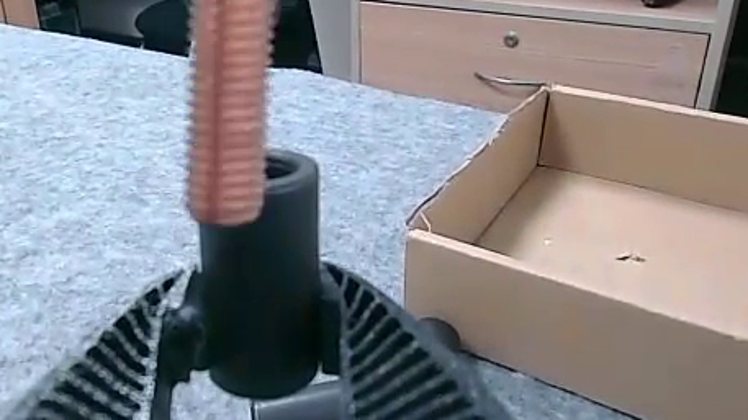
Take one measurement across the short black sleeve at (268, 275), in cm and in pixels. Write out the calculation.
True size ≈ 2.0 cm
Edge pixels: (197, 278), (320, 273)
Size in the image = sqrt((320 - 197)^2 + (278 - 273)^2) = 123 px
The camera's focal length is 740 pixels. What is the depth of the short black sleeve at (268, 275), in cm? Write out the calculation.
Distance from the camera = focal length * true size / size in the image = 740 * 2.0 / 123 = 12.0 cm
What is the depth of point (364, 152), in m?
0.373
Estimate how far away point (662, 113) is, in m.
0.323
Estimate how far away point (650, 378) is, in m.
0.214
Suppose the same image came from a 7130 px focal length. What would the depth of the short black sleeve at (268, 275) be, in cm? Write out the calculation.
Distance from the camera = focal length * true size / size in the image = 7130 * 2.0 / 123 = 115.9 cm
